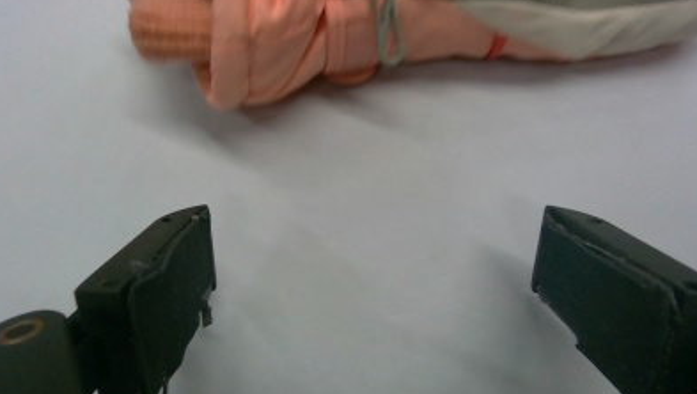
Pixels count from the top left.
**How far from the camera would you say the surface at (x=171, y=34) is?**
approx. 0.118 meters

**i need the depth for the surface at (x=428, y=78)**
approx. 0.149 meters

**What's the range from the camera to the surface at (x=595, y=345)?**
approx. 0.075 meters

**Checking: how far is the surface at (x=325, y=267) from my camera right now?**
approx. 0.114 meters

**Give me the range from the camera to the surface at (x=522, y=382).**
approx. 0.099 meters

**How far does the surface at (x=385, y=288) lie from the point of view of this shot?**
approx. 0.110 meters

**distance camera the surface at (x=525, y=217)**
approx. 0.121 meters

